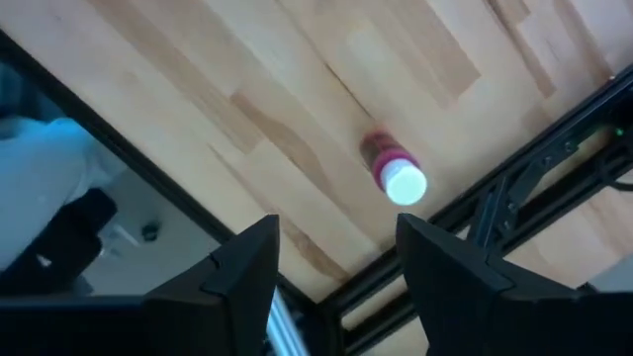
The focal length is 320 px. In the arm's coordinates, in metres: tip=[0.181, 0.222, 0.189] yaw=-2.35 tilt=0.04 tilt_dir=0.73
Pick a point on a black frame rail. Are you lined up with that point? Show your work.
Black frame rail: pixel (514, 188)
Going straight down, the gripper lands at: (336, 119)
Gap right in the picture: about 0.156 m
Gap up in the picture: about -0.053 m
Picture right, in the arm's axes = (cos(yaw), sin(yaw)) = (cos(-2.35), sin(-2.35)) = (-0.703, -0.711)
Picture up, in the arm's axes = (-sin(yaw), cos(yaw)) = (0.711, -0.703)
Move = gap right * picture right + gap up * picture up = 0.156 * (-0.703, -0.711) + (-0.053) * (0.711, -0.703) = (-0.147, -0.074) m
Goal = tip + move = (0.181, 0.222) + (-0.147, -0.074) = (0.034, 0.148) m
Length of the move = sqrt((-0.147)^2 + (-0.074)^2) = 0.165 m
Lined up (within 0.02 m)? 0.165 >= 0.02, so no
